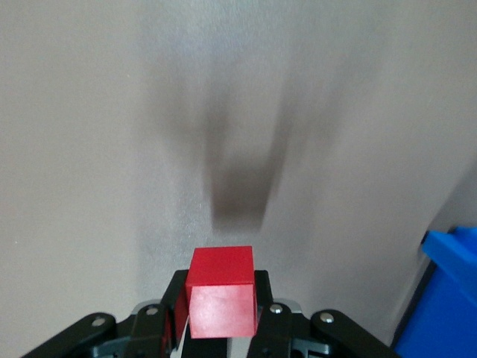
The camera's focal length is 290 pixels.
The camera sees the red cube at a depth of 5.5 inches.
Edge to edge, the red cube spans 1.3 inches.
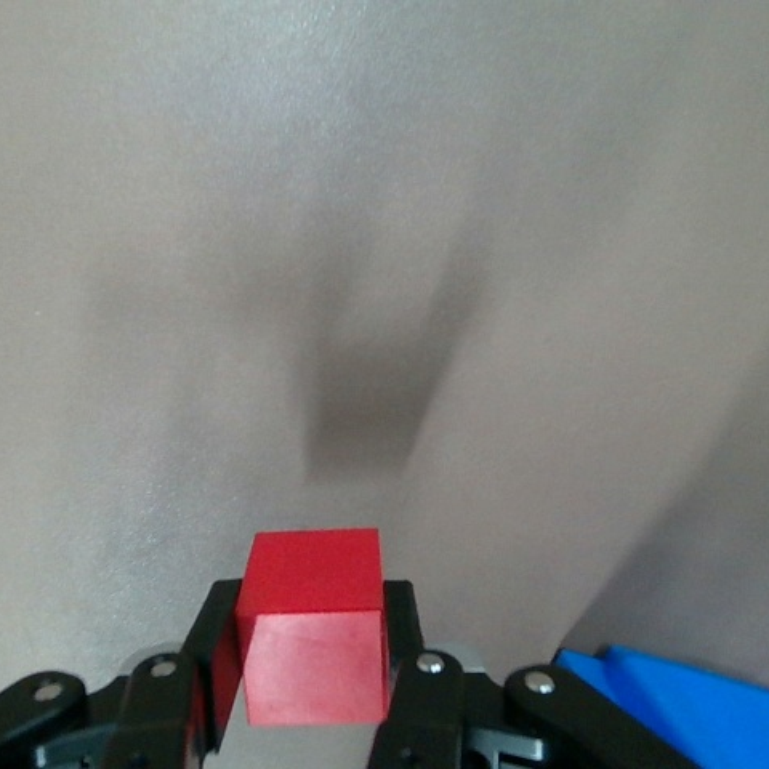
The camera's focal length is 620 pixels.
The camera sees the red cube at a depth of 5.5 inches.
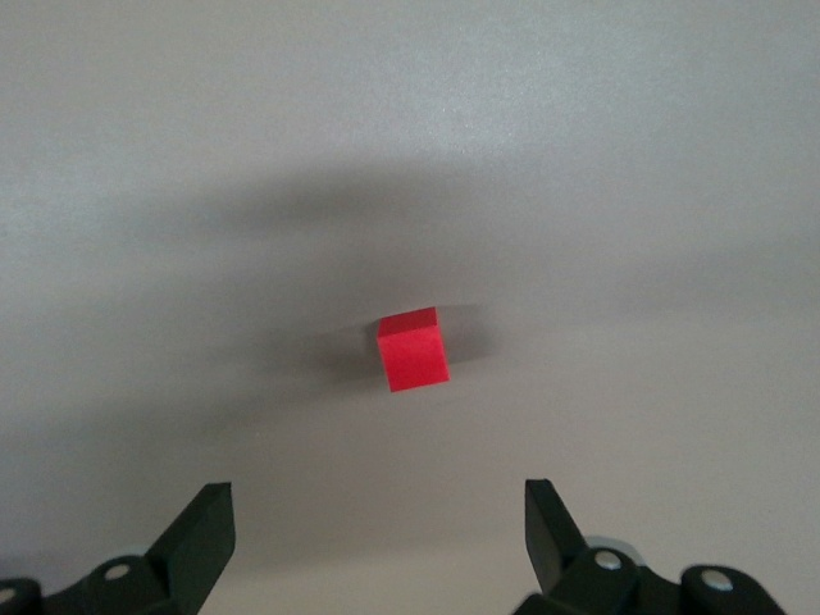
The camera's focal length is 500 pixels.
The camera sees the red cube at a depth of 11.0 inches.
